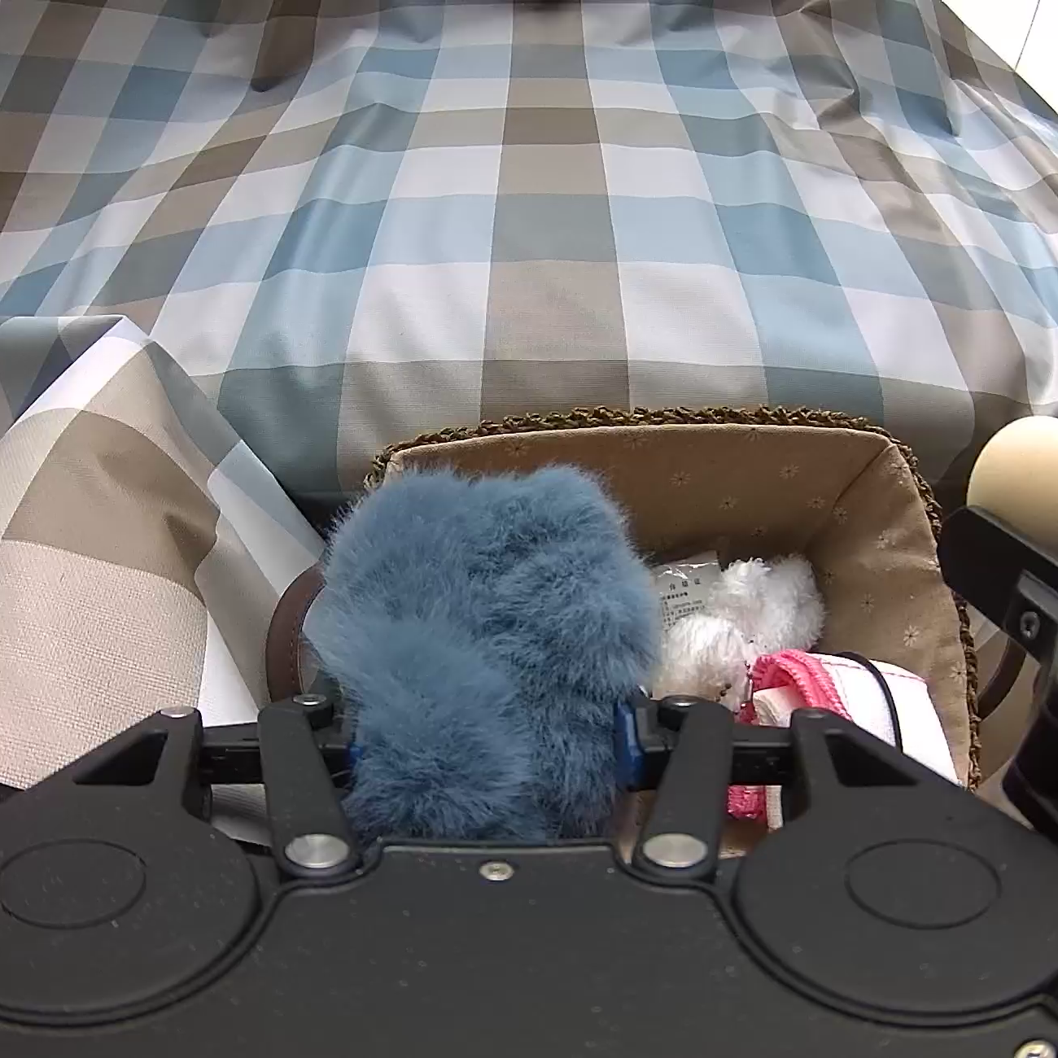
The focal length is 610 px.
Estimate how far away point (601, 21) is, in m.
0.397
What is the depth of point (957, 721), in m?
0.177
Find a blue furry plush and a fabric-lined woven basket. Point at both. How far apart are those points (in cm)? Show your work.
Blue furry plush: pixel (482, 622), depth ≈ 11.7 cm
Fabric-lined woven basket: pixel (758, 483), depth ≈ 24.8 cm
Difference in the image plane ≈ 12.3 cm
Depth difference = 24.8 - 11.7 = 13.1 cm
Distance = √(difference in the image plane² + depth difference²) = √(12.3² + 13.1²) = 18.0 cm
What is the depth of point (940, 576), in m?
0.197
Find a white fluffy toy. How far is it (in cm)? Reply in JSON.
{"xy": [767, 608], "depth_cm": 23.8}
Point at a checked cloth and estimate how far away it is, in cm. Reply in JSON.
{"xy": [210, 251], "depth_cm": 30.8}
